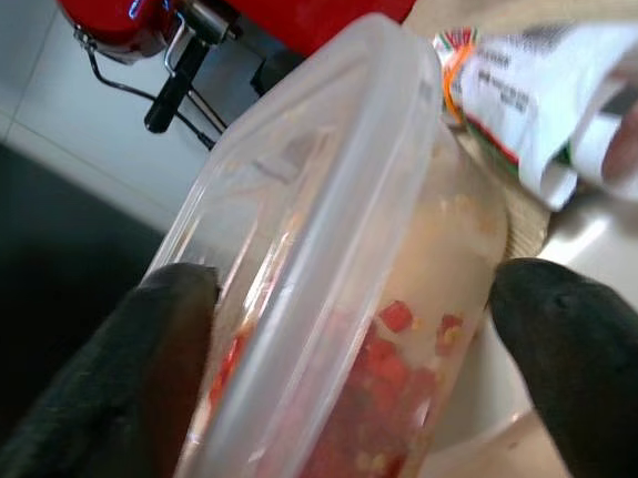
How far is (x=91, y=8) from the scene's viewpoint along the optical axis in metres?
0.402

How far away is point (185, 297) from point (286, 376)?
0.075ft

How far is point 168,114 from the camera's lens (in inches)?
20.61

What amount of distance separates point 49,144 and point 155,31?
1.081 ft

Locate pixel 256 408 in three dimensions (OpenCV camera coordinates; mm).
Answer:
(-11, 29, 76)

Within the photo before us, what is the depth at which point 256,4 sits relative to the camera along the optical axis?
389mm

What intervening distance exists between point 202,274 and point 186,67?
462 millimetres

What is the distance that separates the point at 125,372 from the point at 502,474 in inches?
4.86

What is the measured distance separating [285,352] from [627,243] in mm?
97

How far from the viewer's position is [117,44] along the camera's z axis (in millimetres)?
454

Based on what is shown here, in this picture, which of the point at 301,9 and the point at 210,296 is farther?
the point at 301,9

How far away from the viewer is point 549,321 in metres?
0.075

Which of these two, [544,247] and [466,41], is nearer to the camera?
[544,247]

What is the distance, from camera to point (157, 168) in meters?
0.681

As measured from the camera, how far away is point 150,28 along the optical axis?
0.438 meters

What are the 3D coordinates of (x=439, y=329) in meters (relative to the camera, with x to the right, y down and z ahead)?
(0.033, 0.025, 0.121)

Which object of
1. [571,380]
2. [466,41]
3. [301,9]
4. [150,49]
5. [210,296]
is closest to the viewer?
[571,380]

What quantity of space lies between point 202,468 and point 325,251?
42 millimetres

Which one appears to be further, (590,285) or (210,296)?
(210,296)

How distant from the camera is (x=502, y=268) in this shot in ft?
0.323

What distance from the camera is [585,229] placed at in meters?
0.128

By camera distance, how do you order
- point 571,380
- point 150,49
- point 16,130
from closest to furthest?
point 571,380 < point 150,49 < point 16,130

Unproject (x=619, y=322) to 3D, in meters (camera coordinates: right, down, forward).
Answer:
(0.045, 0.012, 0.066)
